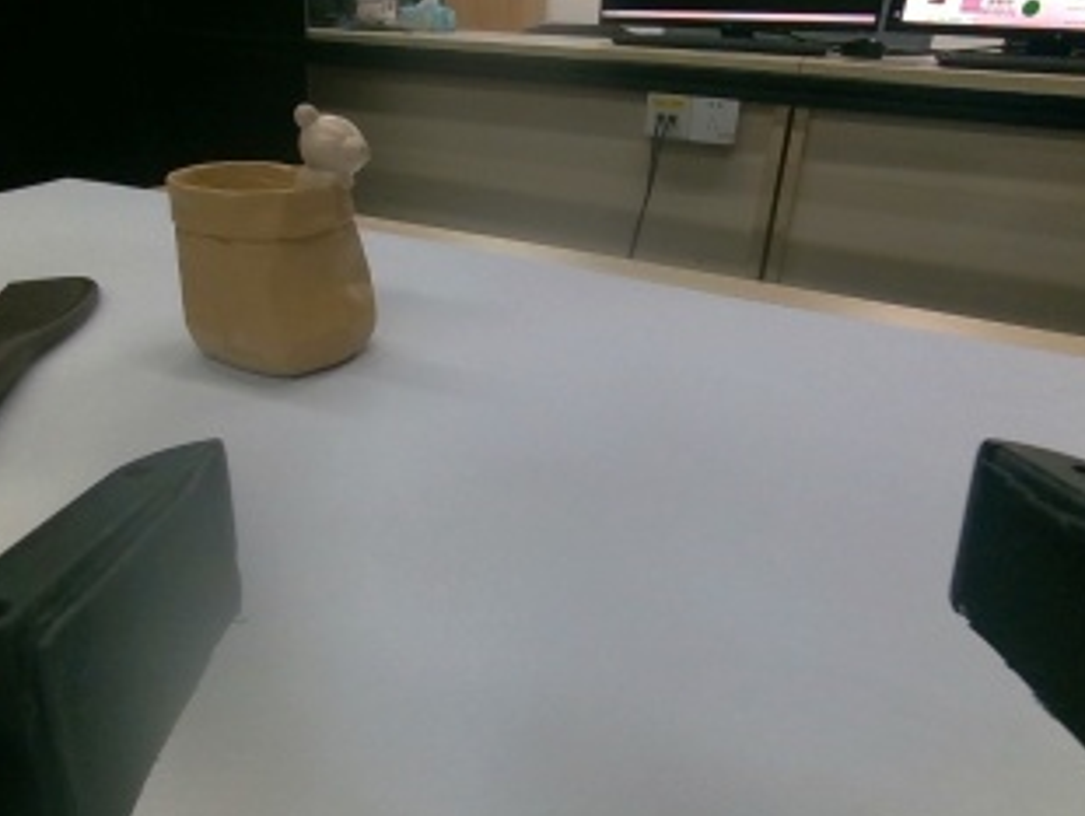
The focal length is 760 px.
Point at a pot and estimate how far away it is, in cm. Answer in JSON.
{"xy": [271, 264], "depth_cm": 30.1}
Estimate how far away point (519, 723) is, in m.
0.174
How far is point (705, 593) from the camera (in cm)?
21.3
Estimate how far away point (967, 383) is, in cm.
33.7
